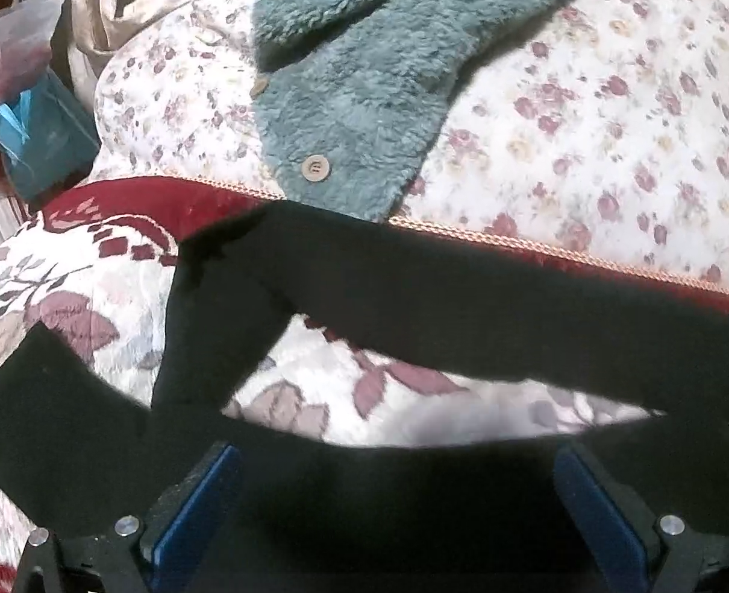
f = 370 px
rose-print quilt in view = Yes.
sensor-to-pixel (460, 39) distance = 28.1cm.
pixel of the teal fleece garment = (373, 70)
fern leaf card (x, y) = Not in the image.
